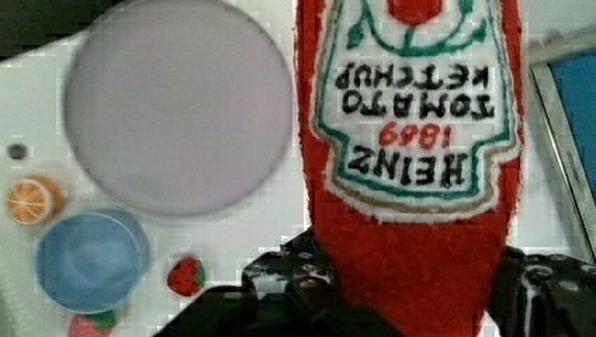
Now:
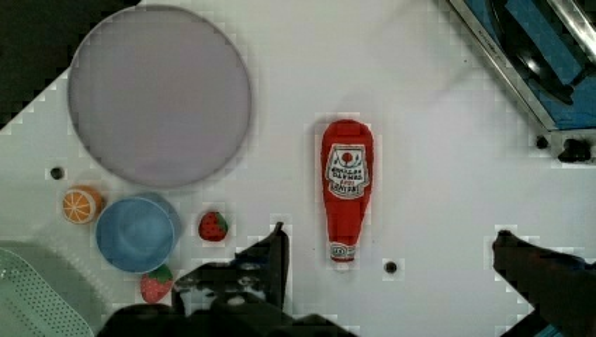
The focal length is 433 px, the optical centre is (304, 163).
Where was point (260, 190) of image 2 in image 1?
[214, 87]
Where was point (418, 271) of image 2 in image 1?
hidden
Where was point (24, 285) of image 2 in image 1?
out of view
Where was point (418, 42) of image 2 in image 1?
out of view
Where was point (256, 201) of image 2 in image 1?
[205, 98]
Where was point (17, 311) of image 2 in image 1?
out of view
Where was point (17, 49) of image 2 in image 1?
out of view
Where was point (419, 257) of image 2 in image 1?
hidden
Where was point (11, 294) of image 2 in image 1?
out of view
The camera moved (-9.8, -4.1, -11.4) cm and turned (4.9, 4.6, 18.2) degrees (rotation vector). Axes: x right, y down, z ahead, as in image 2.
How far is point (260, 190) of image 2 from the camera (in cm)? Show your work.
Same point in image 1: (214, 87)
Lens distortion: small
Without the rotation = (214, 87) rotated by (-4.9, -4.6, -18.2) degrees = (165, 161)
Parallax in x = 165 - 260 = -95 px
Pixels from centre = 165 - 304 = -139 px
Depth = (focal length · move right - pixels from centre · move ahead) / parallax = (433 · (-9.8) - (-139) · (-11.4)) / (-95) = (-4243.4 - 1584.6) / (-95) = -5828 / (-95) = 61.3 cm
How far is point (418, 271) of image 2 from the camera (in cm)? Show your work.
Same point in image 1: hidden, so can't triangulate
Depth by eye ≈ 60.3 cm
